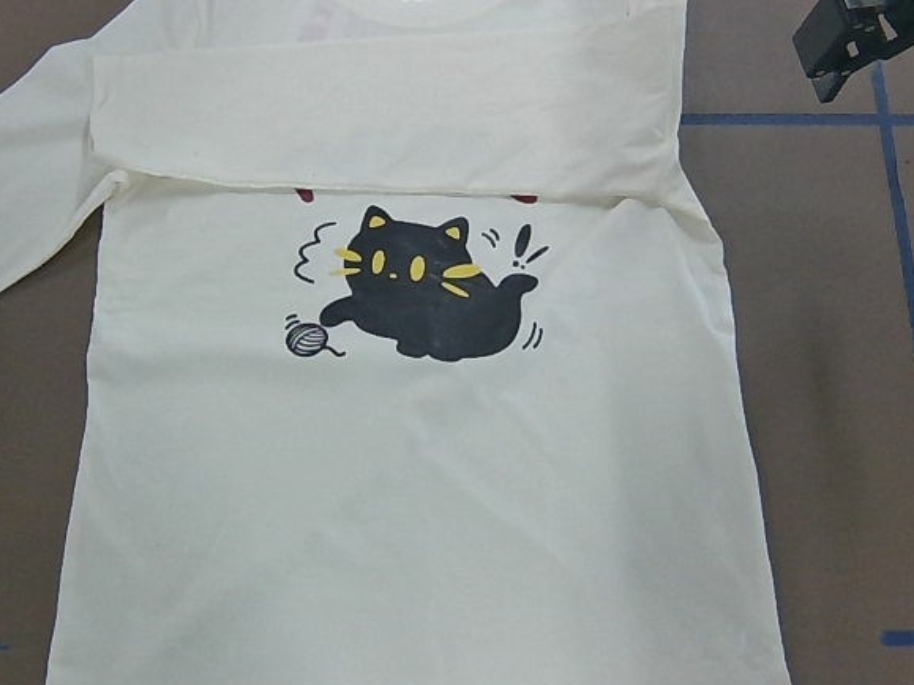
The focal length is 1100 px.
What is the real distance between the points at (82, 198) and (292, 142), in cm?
16.9
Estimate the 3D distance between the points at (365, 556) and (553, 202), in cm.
30.5
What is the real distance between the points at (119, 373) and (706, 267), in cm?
45.2
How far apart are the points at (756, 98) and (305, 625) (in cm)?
54.5
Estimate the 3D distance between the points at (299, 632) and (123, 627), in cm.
12.0
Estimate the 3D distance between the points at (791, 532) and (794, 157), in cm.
29.9
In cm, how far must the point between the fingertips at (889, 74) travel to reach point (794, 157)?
20.2
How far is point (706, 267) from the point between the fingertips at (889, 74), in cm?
21.4
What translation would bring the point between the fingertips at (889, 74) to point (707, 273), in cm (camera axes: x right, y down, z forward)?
-7.4, 12.8, 15.6
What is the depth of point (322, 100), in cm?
89.9
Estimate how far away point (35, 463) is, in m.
0.797
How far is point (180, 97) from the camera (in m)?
0.895
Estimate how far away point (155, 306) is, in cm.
83.8
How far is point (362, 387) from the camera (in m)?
0.815
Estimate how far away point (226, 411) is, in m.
0.810
